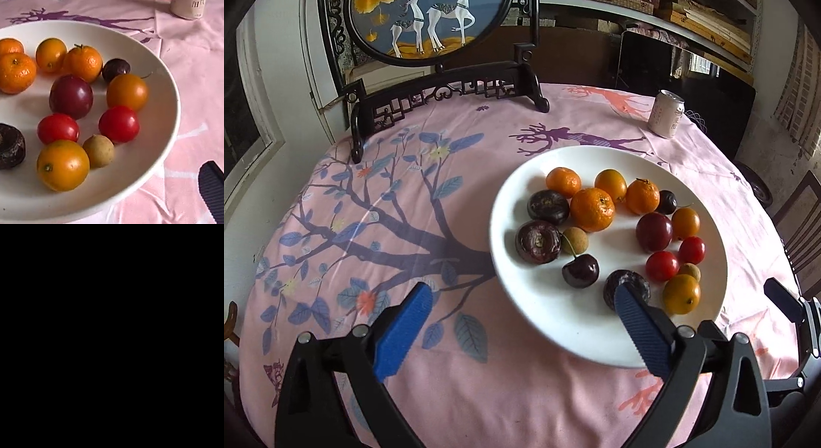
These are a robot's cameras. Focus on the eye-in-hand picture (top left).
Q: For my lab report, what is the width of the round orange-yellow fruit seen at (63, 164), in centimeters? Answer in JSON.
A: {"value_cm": 3.5}
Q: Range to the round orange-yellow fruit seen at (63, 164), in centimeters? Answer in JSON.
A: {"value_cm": 14.9}
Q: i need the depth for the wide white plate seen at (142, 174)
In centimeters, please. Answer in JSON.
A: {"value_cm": 15.0}
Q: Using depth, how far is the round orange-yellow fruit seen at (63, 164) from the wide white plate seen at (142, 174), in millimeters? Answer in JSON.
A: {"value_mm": 50}
